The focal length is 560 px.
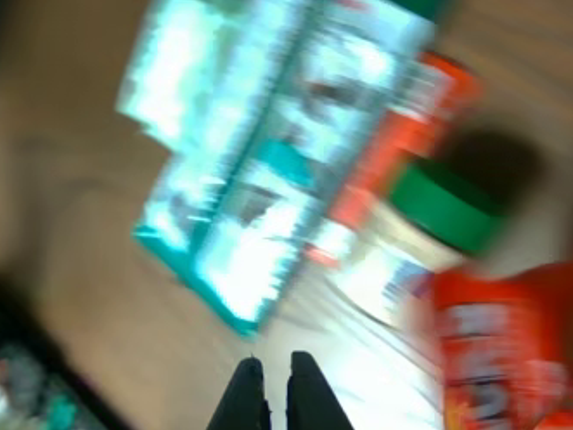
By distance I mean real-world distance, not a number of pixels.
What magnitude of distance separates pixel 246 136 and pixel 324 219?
0.280 feet

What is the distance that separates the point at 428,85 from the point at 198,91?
6.76 inches

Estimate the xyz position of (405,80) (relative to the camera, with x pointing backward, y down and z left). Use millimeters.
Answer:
(-347, -83, -73)

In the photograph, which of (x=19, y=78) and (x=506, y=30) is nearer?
(x=506, y=30)

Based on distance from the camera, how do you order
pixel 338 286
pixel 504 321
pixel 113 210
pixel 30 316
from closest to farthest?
1. pixel 504 321
2. pixel 338 286
3. pixel 113 210
4. pixel 30 316

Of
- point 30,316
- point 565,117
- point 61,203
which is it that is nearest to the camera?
point 565,117

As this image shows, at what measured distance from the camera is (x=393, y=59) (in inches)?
13.67

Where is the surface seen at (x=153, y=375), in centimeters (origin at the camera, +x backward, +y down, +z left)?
(-50.3, 14.3, 12.0)

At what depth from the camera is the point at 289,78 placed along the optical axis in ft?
1.262

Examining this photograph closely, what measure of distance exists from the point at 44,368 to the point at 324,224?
352 millimetres

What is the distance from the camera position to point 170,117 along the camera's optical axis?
1.424 feet

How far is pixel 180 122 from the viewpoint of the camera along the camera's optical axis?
43.0 centimetres

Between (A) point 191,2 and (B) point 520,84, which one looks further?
(A) point 191,2

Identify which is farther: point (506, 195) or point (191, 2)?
point (191, 2)

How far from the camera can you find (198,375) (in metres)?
0.475

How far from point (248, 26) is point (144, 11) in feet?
0.403

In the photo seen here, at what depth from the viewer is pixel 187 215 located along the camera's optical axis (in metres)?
0.444

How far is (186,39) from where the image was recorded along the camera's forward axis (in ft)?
1.346

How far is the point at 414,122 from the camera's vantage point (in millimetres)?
348

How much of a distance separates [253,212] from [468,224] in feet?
0.536

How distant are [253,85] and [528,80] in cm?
18.2

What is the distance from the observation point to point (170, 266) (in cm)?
46.6

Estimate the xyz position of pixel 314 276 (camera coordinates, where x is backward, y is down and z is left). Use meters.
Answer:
(-0.406, 0.044, -0.019)
